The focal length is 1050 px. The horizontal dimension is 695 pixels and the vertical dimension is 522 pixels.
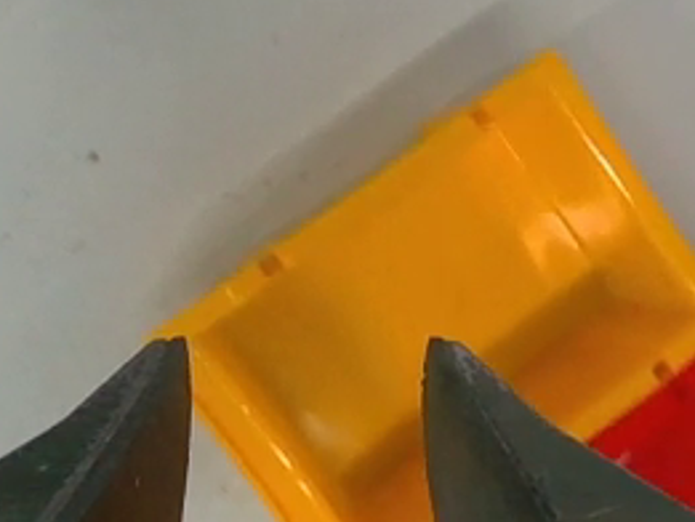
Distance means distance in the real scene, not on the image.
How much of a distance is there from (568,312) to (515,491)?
1.180 feet

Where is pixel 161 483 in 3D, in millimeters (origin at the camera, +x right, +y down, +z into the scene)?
(-21, 25, 118)

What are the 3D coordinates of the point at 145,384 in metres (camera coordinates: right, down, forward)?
(-0.023, 0.014, 0.119)

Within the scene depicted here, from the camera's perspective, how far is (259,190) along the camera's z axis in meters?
0.423

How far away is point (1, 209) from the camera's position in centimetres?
40.7

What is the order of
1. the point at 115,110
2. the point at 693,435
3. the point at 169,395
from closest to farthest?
the point at 169,395 < the point at 115,110 < the point at 693,435

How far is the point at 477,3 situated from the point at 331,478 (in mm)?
204

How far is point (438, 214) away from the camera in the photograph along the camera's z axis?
43.3 centimetres

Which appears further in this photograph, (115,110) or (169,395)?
(115,110)

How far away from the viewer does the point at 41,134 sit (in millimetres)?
409

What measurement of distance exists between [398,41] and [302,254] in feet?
0.407

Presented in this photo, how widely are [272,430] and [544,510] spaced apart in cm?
30.7

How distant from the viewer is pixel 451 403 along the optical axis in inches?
4.92

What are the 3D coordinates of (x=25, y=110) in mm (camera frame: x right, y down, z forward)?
(-128, -60, 407)

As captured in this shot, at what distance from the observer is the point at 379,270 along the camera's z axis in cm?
43.1

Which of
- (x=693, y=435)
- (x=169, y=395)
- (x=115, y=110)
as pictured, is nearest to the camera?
(x=169, y=395)

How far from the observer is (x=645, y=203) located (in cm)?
36.9

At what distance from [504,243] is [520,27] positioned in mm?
91

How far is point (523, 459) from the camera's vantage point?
9.7 cm

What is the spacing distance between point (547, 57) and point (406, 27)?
0.284ft

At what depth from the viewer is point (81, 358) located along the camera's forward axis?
41.4cm

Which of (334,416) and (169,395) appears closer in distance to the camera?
(169,395)
